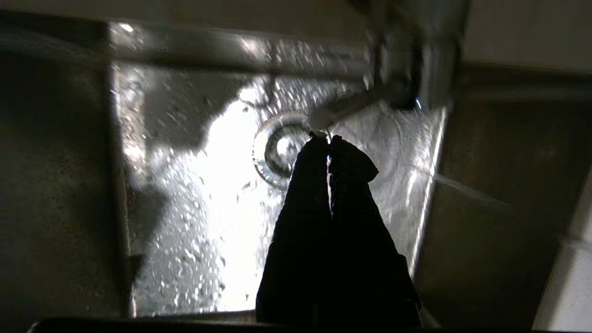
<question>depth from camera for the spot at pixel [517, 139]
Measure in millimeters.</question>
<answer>approx. 330 millimeters</answer>
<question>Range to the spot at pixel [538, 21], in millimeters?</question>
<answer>approx. 218 millimeters</answer>
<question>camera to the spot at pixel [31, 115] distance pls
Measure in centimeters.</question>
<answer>approx. 27.1 centimeters</answer>
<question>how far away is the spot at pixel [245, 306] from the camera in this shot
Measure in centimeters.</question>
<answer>approx. 49.3 centimeters</answer>
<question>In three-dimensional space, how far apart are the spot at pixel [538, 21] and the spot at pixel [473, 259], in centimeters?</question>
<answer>approx. 29.6 centimeters</answer>
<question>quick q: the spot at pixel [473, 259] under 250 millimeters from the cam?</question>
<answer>no</answer>
